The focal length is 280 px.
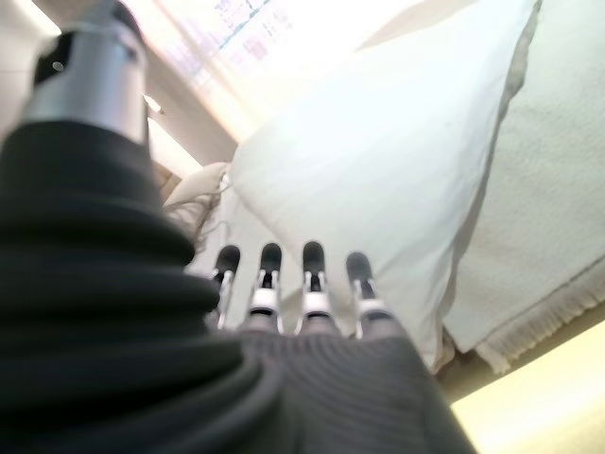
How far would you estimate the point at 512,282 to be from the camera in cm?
42.4

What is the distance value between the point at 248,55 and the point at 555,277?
10.123 ft

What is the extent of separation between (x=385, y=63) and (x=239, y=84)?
2.51 meters

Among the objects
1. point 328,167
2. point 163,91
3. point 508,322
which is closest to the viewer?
point 508,322

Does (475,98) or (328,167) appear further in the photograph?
(328,167)

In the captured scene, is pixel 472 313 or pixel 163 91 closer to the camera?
pixel 472 313

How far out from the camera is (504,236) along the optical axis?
0.44 m

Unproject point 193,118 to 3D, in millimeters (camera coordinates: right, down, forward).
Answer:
(-869, -1180, 2983)

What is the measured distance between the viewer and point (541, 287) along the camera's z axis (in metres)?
0.41

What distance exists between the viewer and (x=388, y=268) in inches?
17.56

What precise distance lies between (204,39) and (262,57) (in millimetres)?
564

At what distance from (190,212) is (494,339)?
1.21 m

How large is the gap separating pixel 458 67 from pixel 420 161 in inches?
8.98

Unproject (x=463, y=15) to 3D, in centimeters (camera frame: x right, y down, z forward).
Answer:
(46.9, -53.7, 69.2)

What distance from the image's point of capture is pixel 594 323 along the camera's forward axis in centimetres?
42.9

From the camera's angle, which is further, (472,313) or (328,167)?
(328,167)

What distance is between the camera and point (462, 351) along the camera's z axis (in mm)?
448

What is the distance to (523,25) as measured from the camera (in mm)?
487

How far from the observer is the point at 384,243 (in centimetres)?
46.0

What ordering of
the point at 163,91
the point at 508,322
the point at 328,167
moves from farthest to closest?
the point at 163,91, the point at 328,167, the point at 508,322

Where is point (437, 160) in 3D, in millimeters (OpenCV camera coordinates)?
(263, -115, 461)

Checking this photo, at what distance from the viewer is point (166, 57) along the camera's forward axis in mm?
2729

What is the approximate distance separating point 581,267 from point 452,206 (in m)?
0.19
